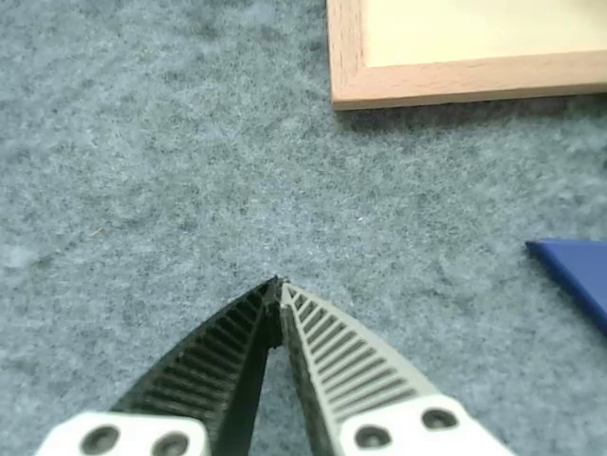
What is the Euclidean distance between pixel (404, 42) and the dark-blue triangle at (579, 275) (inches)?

About 3.3 inches.

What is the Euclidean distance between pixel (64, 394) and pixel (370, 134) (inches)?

About 4.9 inches.

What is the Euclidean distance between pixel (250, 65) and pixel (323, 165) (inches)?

About 1.6 inches.

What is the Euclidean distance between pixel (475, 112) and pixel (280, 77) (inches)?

About 2.4 inches.

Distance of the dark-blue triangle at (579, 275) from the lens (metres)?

That's 0.118 metres.

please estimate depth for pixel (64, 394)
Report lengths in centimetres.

13.4 centimetres, roughly.

